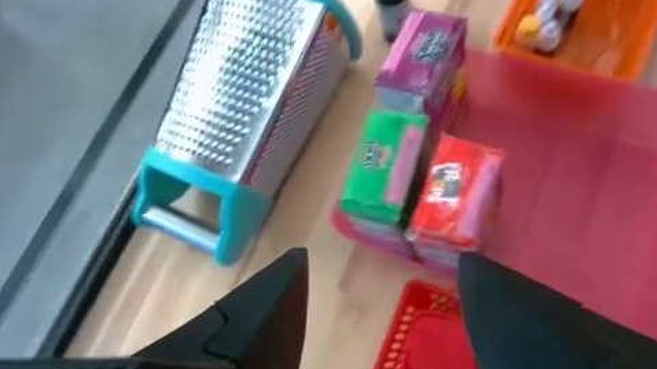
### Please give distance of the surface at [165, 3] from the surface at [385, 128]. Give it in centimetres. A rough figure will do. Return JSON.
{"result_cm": 197}

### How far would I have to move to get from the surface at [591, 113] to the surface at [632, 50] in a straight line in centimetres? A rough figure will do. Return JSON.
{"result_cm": 7}

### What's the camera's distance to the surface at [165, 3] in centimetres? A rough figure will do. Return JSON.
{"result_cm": 196}

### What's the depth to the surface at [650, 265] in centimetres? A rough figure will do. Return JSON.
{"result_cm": 33}

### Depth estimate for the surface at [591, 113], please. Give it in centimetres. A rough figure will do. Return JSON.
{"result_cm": 36}

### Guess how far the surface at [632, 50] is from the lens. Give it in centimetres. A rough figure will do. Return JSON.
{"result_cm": 37}

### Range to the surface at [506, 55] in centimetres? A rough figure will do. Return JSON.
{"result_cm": 36}

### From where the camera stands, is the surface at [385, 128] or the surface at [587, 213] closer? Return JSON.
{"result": "surface at [385, 128]"}

